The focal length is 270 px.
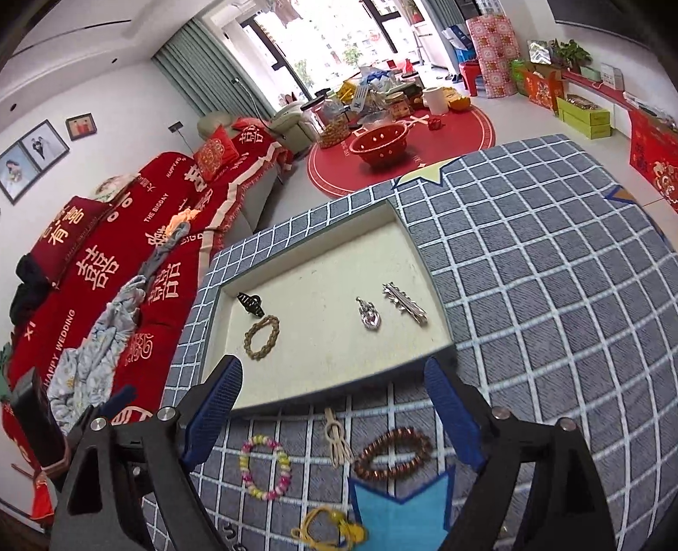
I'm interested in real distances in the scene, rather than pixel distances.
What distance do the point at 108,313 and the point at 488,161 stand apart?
134.0 centimetres

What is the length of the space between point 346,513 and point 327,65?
4900 millimetres

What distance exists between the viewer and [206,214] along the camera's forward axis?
127.4 cm

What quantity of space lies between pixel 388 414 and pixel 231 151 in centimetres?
218.2

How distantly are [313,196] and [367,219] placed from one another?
1.54 metres

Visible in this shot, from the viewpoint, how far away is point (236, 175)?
1566mm

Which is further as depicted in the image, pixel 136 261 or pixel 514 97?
pixel 514 97

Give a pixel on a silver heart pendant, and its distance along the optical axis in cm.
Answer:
[369, 314], 26.2 cm

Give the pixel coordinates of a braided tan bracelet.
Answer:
(262, 338)

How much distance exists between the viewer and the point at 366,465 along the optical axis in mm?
165

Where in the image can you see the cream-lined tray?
[428,270]

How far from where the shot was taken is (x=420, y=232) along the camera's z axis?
30.9cm

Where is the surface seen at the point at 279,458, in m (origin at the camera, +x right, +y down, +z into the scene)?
(-0.054, 0.170, 0.201)

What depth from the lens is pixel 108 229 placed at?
1.17m

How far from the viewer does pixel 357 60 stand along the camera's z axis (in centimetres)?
332.2

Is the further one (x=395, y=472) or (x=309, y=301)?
(x=309, y=301)

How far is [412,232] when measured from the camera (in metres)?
0.31

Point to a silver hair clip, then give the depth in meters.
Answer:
(404, 303), 0.247 meters

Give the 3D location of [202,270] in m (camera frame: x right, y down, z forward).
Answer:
(-0.593, -0.027, 1.049)

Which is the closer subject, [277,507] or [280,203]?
[277,507]

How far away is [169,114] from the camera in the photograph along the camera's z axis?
7.068 feet
